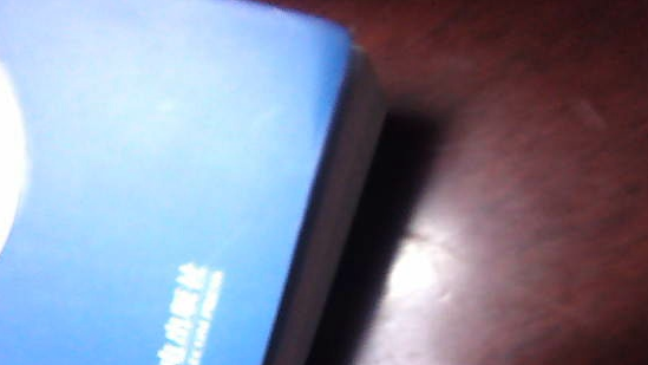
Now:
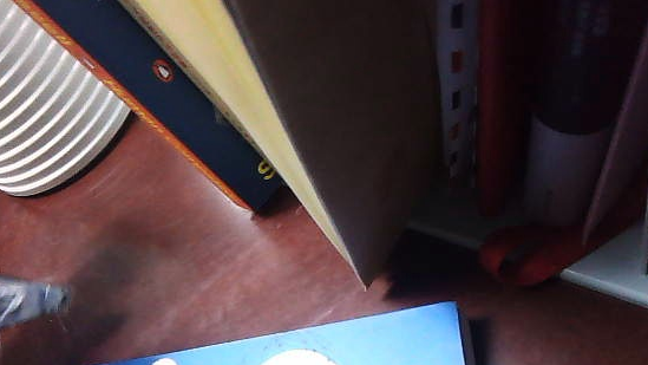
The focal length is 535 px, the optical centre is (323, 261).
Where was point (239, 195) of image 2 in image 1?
out of view
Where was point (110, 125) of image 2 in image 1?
out of view
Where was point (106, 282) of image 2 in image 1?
out of view
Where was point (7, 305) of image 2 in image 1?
out of view
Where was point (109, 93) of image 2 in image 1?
out of view
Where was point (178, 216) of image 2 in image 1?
out of view
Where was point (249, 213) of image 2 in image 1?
out of view
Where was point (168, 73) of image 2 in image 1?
out of view
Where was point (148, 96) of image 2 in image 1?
out of view
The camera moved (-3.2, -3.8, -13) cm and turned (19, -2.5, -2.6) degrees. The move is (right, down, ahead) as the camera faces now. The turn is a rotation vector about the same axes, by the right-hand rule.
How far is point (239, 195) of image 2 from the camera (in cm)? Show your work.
Match in image 1: out of view, so can't triangulate
Depth by eye ≈ 30.2 cm
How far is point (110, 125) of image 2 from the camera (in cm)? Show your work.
Match in image 1: out of view, so can't triangulate
Depth by eye ≈ 42.2 cm
